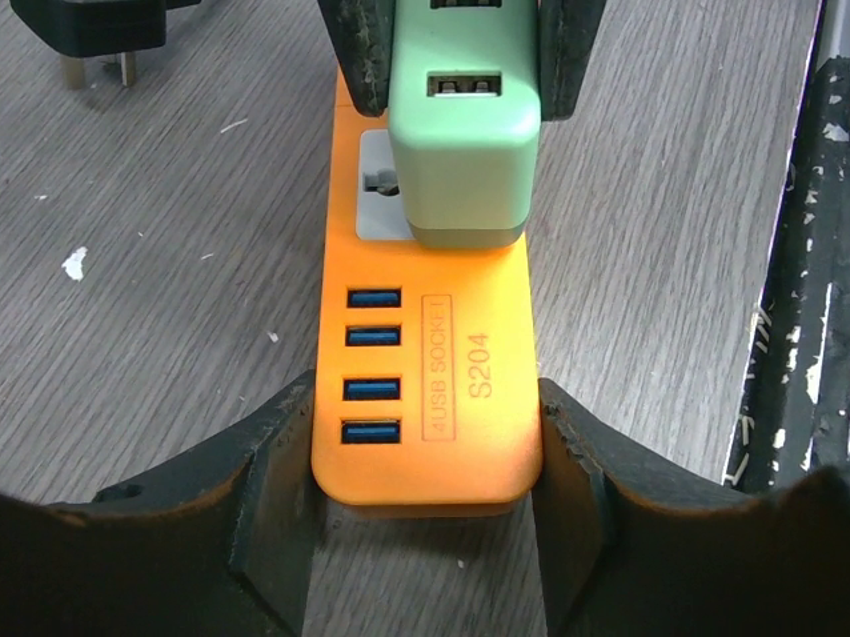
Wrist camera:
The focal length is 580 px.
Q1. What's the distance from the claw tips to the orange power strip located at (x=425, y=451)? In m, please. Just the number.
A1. 0.032

